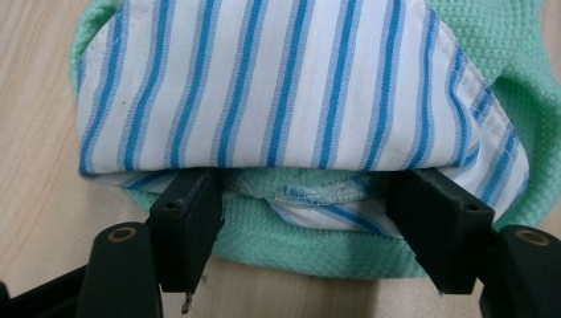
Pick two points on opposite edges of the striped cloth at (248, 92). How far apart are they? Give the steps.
Actual span ≈ 12.7 cm
Opposite edges: (79, 80), (504, 111)
Span in the image = √((504 − 79)² + (111 − 80)²) = 426 px
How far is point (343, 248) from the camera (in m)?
0.10
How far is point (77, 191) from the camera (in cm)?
10.7
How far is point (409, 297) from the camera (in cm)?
10.4
